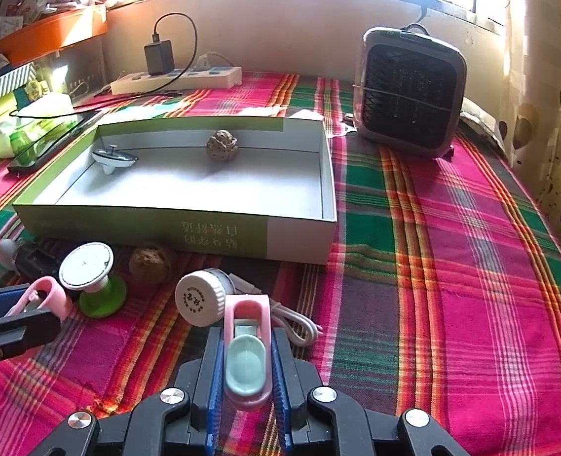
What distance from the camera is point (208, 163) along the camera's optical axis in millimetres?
271

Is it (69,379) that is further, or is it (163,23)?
(163,23)

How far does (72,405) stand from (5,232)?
20.3 cm

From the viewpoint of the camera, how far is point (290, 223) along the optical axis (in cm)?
16.4

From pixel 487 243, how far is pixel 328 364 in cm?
17.9

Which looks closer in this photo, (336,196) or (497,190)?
(336,196)

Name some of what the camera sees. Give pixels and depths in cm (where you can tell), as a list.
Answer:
- counter (468,275): 18.6 cm
- cord (296,326)

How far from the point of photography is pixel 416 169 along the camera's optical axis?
289 mm

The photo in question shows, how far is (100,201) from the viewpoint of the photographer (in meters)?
0.229

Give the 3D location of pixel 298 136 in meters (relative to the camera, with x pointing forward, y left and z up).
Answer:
(0.280, -0.019, 0.086)

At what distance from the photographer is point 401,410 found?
0.392 ft

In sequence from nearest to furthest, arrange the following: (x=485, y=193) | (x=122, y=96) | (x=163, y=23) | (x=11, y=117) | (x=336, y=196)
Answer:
(x=336, y=196)
(x=485, y=193)
(x=11, y=117)
(x=122, y=96)
(x=163, y=23)

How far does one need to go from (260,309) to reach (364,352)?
2.66 inches

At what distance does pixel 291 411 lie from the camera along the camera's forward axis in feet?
0.227

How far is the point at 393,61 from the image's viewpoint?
0.257 metres

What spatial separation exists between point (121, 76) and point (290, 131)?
57.5cm

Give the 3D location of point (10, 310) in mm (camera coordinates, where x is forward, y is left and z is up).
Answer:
(106, 139, -39)

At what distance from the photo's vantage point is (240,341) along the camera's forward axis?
0.103m
